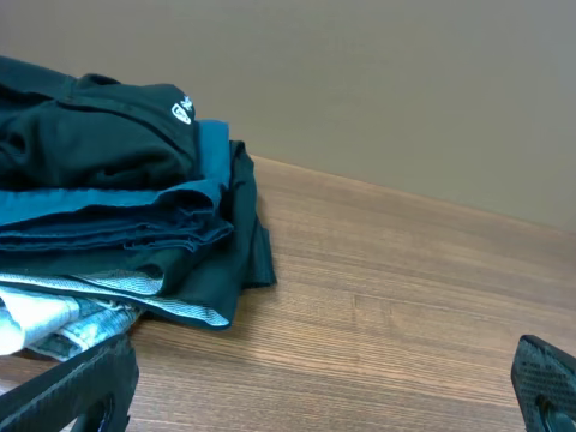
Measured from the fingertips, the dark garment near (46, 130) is 290 millimeters away.
